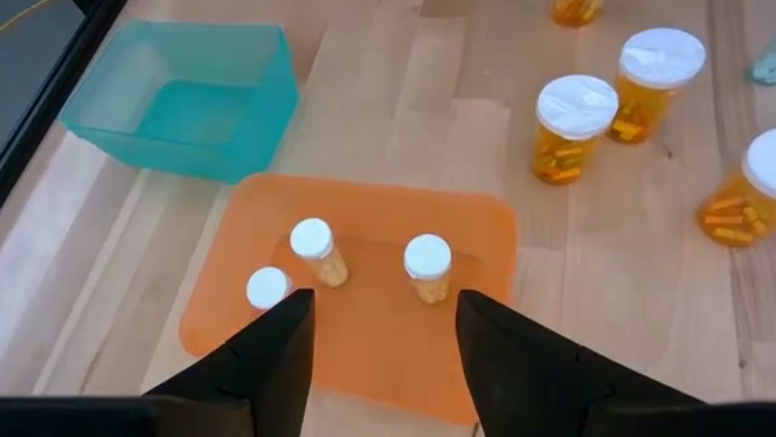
Q1. To wedge a folded napkin into the gap between the round white cap at pixel [427, 253] and the bottle at pixel [577, 104], which side of the bottle at pixel [577, 104] should it go against, from the camera's view: right or left?
A1. left

Q2. Rotate the picture so its right edge becomes the top. Is the bottle at pixel [577, 104] now below or above the round white cap at pixel [427, 253]?
A2. above

